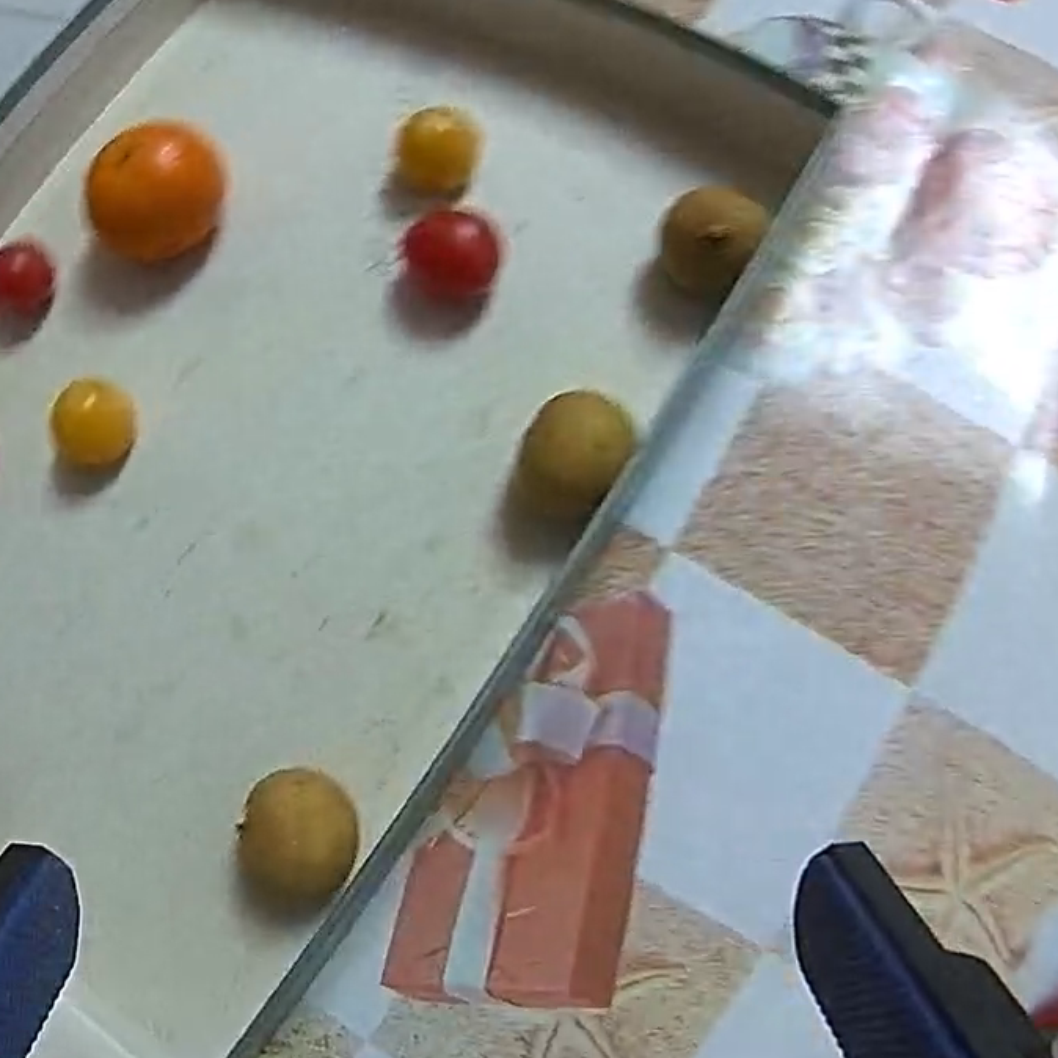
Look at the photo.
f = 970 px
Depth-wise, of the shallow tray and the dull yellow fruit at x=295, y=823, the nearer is the dull yellow fruit.
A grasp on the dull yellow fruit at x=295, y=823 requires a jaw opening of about 25 millimeters.
